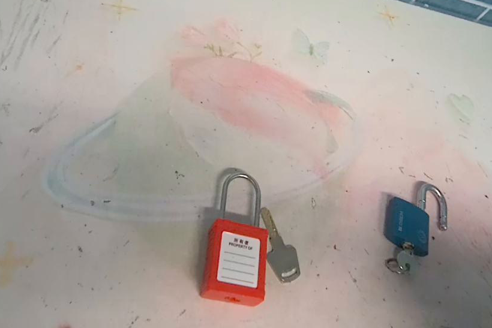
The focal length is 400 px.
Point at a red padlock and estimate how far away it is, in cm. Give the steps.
Location: (237, 241)
Edges: (209, 232), (268, 241)
Span in pixels = √((268 - 209)² + (241 - 232)²) = 60 px
True span ≈ 4.1 cm
Depth = focal length · true span / span in pixels = 400 · 4.1 / 60 = 27.3 cm
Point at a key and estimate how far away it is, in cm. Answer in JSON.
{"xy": [281, 254], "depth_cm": 30.0}
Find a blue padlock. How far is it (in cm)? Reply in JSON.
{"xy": [405, 219], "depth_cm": 34.1}
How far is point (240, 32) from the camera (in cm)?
40.6
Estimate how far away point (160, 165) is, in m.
0.304
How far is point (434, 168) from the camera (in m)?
0.404
